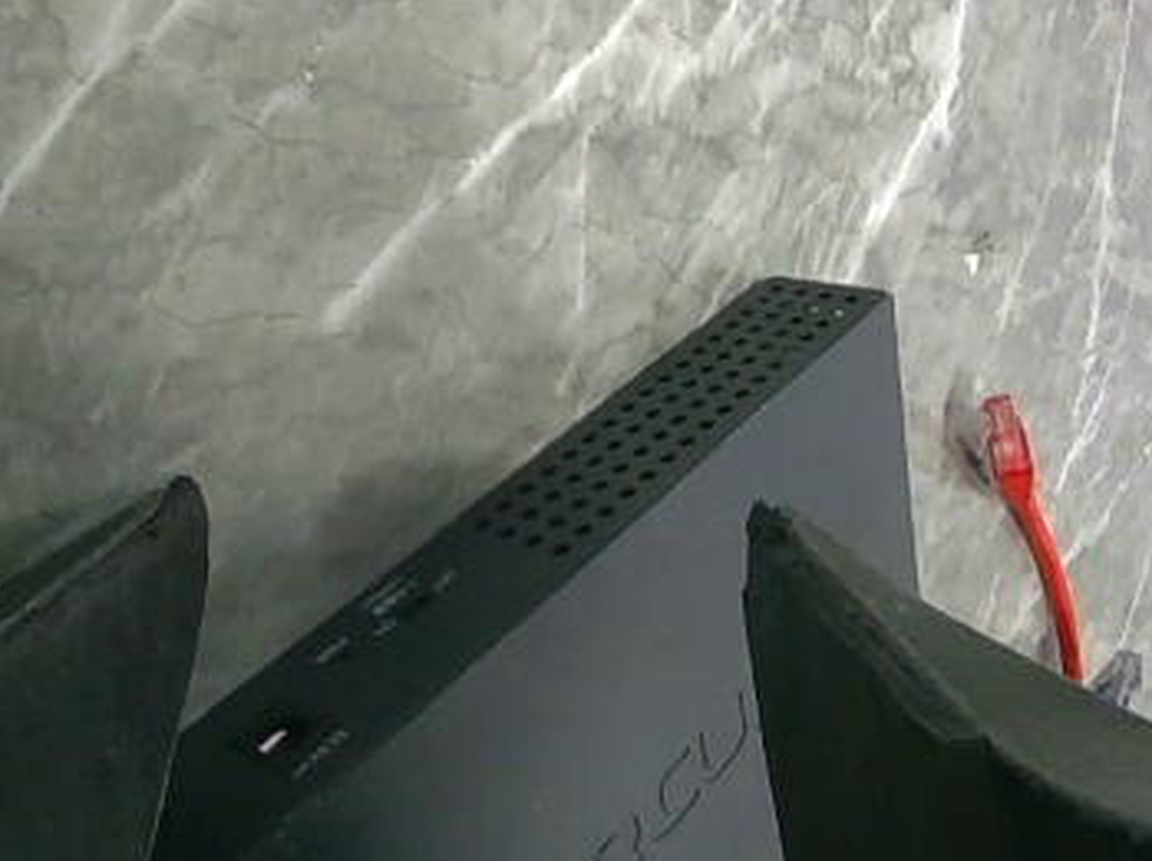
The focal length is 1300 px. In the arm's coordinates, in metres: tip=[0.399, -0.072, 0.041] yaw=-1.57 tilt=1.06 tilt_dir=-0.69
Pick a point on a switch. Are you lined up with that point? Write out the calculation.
Switch: pixel (562, 826)
Spot straight below the gripper: (313, 485)
Error right in the image ≈ 0.022 m
Error up in the image ≈ -0.047 m
Image right, in the arm's axes = (cos(yaw), sin(yaw)) = (cos(-1.57), sin(-1.57)) = (0.001, -1.000)
Image up, in the arm's axes = (-sin(yaw), cos(yaw)) = (1.000, 0.001)
Move = error right × image right + error up × image up = 0.022 × (0.001, -1.000) + (-0.047) × (1.000, 0.001) = (-0.047, -0.022) m
New position = tip + move = (0.399, -0.072) + (-0.047, -0.022) = (0.352, -0.094) m
Length of the move = √((-0.047)² + (-0.022)²) = 0.052 m
Lined up (within 0.02 m)? 0.052 ≥ 0.02, so no
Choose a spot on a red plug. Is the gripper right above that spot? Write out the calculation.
Red plug: pixel (1008, 443)
Spot straight below the gripper: (313, 485)
Error right in the image ≈ 0.192 m
Error up in the image ≈ -0.020 m (measured in the arm's xy plane; from this camera angle, the point appears above the landing spot)
Image right, in the arm's axes = (cos(yaw), sin(yaw)) = (cos(-1.57), sin(-1.57)) = (0.001, -1.000)
Image up, in the arm's axes = (-sin(yaw), cos(yaw)) = (1.000, 0.001)
Move = error right × image right + error up × image up = 0.192 × (0.001, -1.000) + (-0.020) × (1.000, 0.001) = (-0.020, -0.192) m
New position = tip + move = (0.399, -0.072) + (-0.020, -0.192) = (0.379, -0.264) m
Length of the move = √((-0.020)² + (-0.192)²) = 0.193 m
Lined up (within 0.02 m)? 0.193 ≥ 0.02, so no
